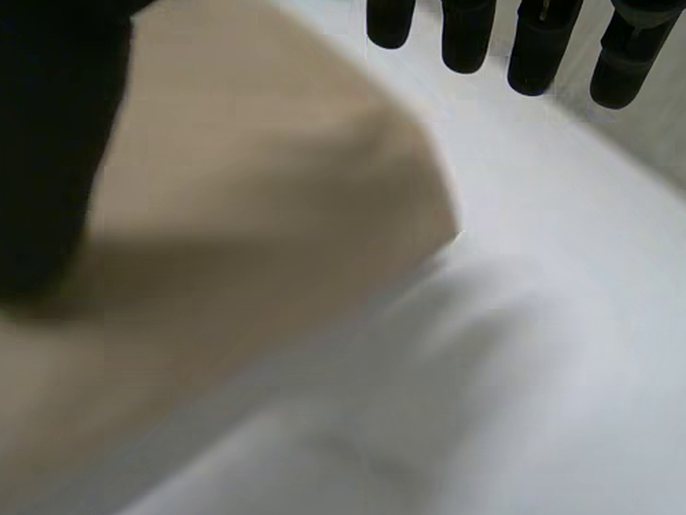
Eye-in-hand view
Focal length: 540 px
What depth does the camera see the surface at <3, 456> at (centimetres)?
It's about 12.5 centimetres away.
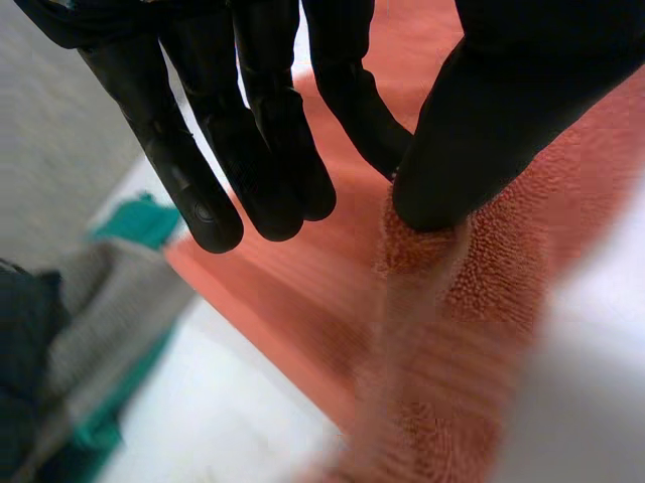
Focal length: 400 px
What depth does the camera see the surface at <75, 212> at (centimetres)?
It's about 64.4 centimetres away.
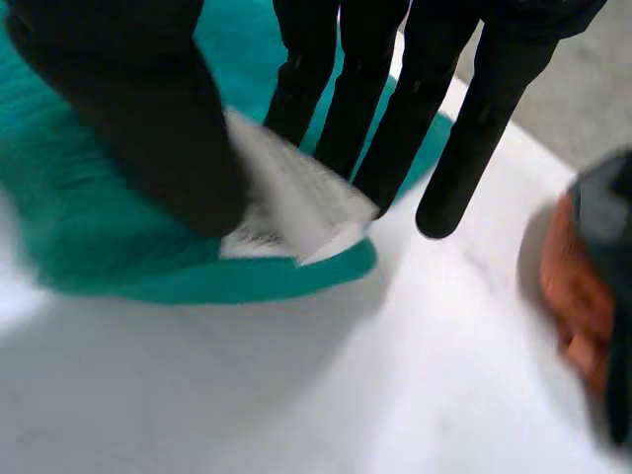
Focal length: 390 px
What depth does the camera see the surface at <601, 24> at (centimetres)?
It's about 45.1 centimetres away.
